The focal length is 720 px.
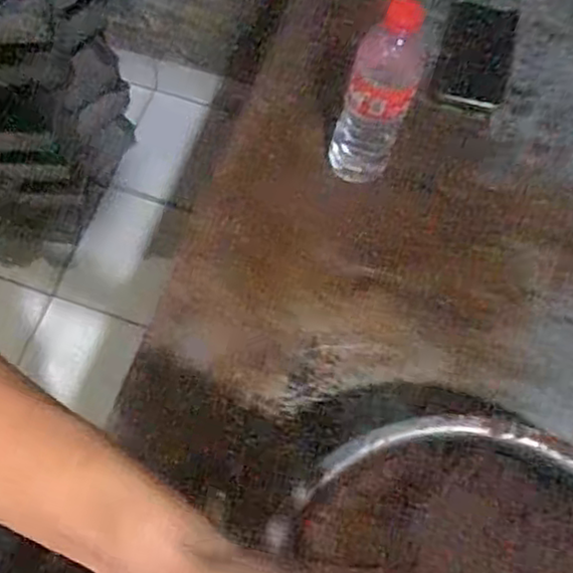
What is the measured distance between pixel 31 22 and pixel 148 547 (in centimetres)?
104.2

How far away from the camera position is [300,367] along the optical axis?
741mm

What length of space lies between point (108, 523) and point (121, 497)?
1.3cm

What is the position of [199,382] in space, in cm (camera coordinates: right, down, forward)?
(-9.1, 9.9, 72.1)

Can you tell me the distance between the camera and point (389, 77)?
71.9 cm

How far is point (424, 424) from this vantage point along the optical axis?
0.602m

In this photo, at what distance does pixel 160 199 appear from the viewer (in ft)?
5.368

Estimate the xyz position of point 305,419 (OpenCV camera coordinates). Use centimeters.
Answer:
(1.6, 13.5, 72.2)

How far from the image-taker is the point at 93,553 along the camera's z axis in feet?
0.986

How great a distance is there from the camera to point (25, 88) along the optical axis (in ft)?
3.943

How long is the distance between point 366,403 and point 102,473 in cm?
46.2

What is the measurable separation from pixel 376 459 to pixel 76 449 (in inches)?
14.81

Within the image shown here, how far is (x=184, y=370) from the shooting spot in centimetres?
72.1

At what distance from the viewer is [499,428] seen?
0.606 metres

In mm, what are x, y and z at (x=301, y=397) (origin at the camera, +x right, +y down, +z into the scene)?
(12, 113, 726)

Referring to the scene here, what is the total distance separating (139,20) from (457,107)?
0.969 meters

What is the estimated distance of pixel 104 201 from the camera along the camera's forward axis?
62.86 inches

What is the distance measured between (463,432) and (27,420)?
0.397 meters
